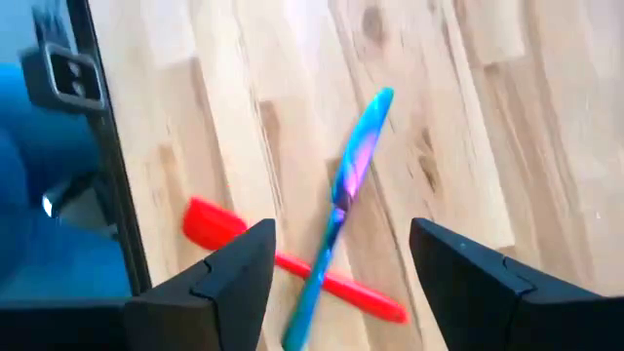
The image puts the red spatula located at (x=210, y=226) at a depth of 277 millimeters.
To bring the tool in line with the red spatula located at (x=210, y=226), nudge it left.
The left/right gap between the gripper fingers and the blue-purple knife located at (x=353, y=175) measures 18 millimeters right.
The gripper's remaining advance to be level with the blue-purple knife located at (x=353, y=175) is 148 millimeters.
